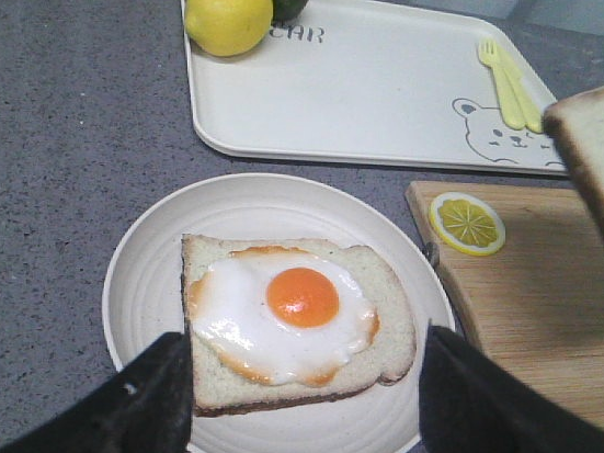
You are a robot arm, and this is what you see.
The width of the fried egg is 8.8 cm.
The round white plate @ x=149, y=251 lies at a distance from the fried egg @ x=300, y=297 of about 9.5 cm.
